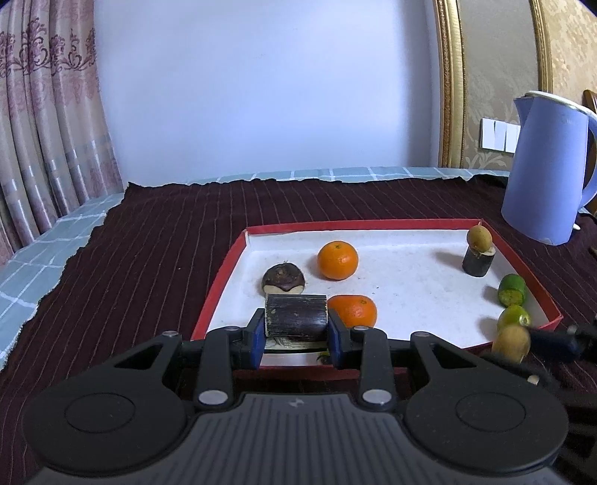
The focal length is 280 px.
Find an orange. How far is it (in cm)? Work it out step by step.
Location: (336, 258)
Endpoints: (317, 260), (358, 260)
Span in pixels = 358 - 317 = 41 px
Real span ≈ 4.2 cm
Distance = focal length × real span / span in pixels = 280 × 4.2 / 41 = 28.7 cm
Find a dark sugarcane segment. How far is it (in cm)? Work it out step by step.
Location: (297, 317)
Endpoints: (265, 316), (327, 318)
Span in pixels = √((327 - 265)² + (318 - 316)²) = 62 px
Real span ≈ 3.0 cm
Distance = focal length × real span / span in pixels = 280 × 3.0 / 62 = 13.5 cm
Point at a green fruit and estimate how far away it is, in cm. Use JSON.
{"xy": [513, 287], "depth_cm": 20.8}
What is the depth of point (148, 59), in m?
0.728
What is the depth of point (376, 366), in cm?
7.4
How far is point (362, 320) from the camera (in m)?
0.202
